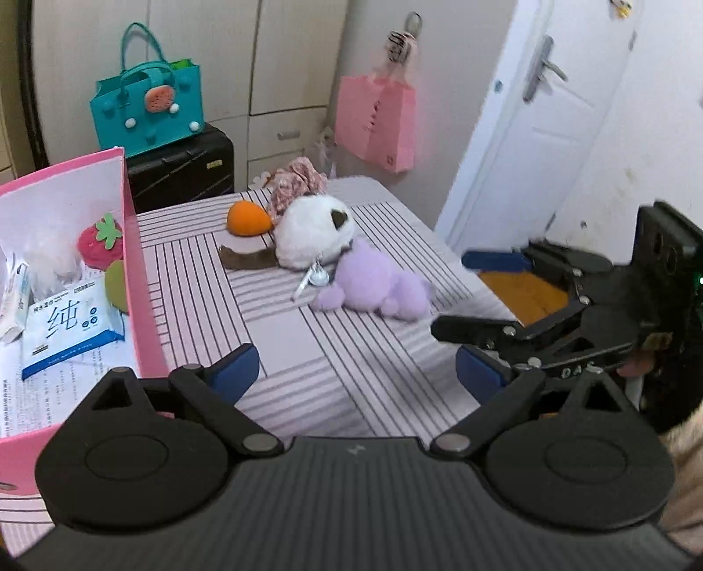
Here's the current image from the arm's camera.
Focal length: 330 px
Q: which is deeper the spot at pixel (245, 422) or the spot at pixel (541, 100)
A: The spot at pixel (541, 100) is further.
Q: Is the distance from the camera to the spot at pixel (334, 46) greater than the distance to the spot at pixel (581, 37)?
A: yes
Q: Tell which is farther away: the spot at pixel (419, 432) or the spot at pixel (284, 268).
A: I think the spot at pixel (284, 268).
Q: Find the distance between the spot at pixel (192, 217) and the camera. Round it.
A: Its depth is about 37cm.
